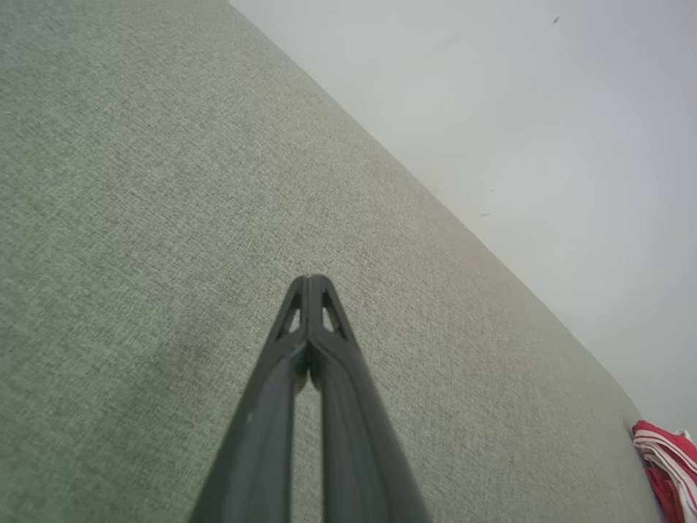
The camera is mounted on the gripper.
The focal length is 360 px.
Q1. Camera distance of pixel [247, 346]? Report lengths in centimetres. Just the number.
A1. 14.3

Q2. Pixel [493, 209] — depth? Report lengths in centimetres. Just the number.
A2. 61.3

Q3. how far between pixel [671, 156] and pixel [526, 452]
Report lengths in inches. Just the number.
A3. 20.8

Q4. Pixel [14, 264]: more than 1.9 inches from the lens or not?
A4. Yes

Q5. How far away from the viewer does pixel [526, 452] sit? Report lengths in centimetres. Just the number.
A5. 24.6

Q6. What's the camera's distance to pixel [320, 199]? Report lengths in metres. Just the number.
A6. 0.225

